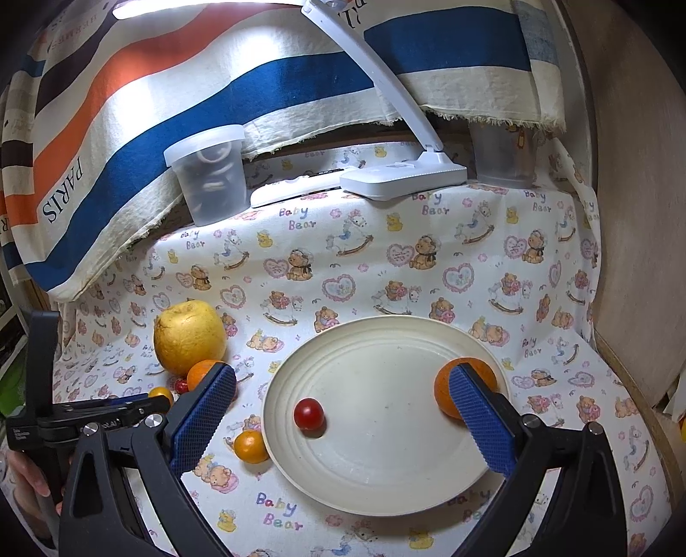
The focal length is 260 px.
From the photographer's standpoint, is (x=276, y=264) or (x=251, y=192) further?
(x=251, y=192)

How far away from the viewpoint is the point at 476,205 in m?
0.231

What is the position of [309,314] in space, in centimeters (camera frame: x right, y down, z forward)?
(-3.9, 3.0, 30.4)

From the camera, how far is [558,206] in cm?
21.7

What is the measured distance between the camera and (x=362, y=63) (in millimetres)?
188

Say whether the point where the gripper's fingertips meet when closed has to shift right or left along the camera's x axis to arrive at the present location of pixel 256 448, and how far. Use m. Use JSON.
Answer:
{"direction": "left", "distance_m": 0.064}

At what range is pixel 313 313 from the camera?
30.3 cm

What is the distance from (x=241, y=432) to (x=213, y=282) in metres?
0.182

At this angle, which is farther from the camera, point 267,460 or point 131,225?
point 131,225

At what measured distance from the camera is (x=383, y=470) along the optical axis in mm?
150

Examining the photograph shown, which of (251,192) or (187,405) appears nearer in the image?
(187,405)

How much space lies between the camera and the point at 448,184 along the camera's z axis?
0.244m

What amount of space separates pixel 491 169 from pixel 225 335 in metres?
0.357

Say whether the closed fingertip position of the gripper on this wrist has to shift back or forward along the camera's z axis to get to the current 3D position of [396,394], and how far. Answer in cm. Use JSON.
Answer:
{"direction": "forward", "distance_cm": 7.8}

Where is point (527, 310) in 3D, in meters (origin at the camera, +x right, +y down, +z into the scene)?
(0.205, 0.024, 0.240)

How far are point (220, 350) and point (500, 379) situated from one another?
273mm

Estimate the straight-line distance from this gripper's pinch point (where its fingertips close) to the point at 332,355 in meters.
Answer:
0.130

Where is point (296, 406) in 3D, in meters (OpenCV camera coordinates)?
(-0.037, 0.093, 0.191)

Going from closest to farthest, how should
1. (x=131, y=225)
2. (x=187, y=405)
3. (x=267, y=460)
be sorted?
(x=187, y=405) → (x=267, y=460) → (x=131, y=225)

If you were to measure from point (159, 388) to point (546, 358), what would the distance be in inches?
17.09

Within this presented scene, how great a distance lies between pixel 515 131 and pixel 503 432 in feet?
0.904

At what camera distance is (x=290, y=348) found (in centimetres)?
29.0

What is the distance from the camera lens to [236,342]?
0.307 metres

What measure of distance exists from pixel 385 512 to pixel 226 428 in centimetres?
15.8

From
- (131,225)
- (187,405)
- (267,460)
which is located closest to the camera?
(187,405)

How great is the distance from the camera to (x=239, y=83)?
0.742 feet

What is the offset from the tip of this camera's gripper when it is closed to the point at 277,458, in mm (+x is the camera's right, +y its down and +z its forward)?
(-46, 78, 18)
